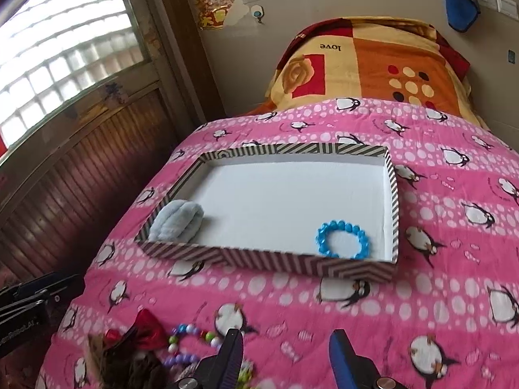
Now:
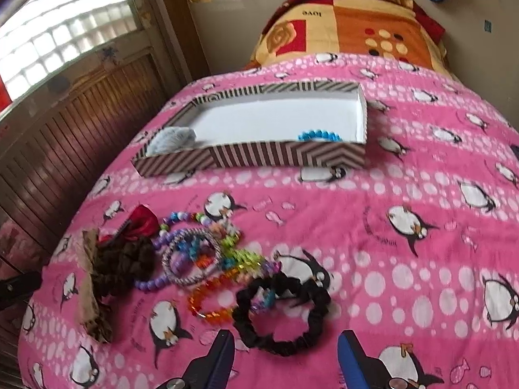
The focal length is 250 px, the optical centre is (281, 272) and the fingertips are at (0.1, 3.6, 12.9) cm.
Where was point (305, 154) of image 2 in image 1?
[326, 268]
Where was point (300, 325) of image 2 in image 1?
out of view
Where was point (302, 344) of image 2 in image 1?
out of view
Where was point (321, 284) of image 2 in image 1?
out of view
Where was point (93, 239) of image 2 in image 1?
[100, 346]
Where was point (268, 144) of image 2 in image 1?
[285, 255]
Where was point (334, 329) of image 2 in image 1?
out of view
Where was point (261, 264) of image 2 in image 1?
out of view
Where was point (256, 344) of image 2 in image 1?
out of view
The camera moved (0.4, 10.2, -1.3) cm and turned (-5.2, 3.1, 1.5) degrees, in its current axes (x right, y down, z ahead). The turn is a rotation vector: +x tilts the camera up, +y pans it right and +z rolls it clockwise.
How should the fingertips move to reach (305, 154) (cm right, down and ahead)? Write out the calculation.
Match in image 1: (326, 268)
Lens distortion: too large to triangulate
Estimated depth ≈ 24.8 cm
Right of the camera ≈ 2.6 cm
Down from the camera ≈ -12.8 cm
From the fingertips = (right, down, depth) − fingertips = (2.6, -12.8, 24.8) − (0.1, 3.6, 12.9) = (2.5, -16.4, 11.9) cm
Would the fingertips close on that exact spot? no
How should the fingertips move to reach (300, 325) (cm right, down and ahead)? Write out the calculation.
Match in image 1: out of view, so can't triangulate
Estimated depth ≈ 17.7 cm
Right of the camera = (x − centre x) × depth ÷ focal length = (300 − 281) × 17.7 ÷ 250 = 1.3 cm
Down from the camera = (y − centre y) × depth ÷ focal length = (325 − 272) × 17.7 ÷ 250 = 3.8 cm
From the fingertips = (right, down, depth) − fingertips = (1.3, 3.8, 17.7) − (0.1, 3.6, 12.9) = (1.2, 0.2, 4.8) cm
Would the fingertips close on that exact spot? no
